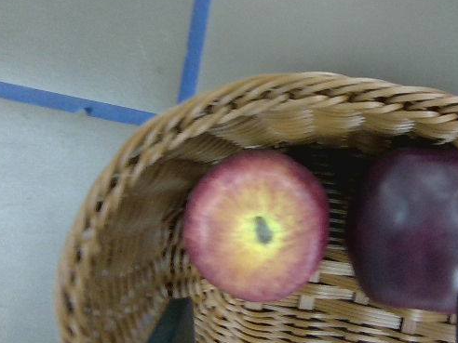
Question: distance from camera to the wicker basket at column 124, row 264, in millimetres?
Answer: Roughly 228 mm.

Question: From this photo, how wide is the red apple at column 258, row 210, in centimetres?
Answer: Roughly 6.8 cm.

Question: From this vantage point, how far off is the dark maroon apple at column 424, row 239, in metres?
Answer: Roughly 0.193 m.

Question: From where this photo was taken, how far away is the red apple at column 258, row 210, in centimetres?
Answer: Roughly 19.7 cm.

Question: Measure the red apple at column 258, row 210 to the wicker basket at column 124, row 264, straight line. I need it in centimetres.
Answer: Roughly 8.6 cm.

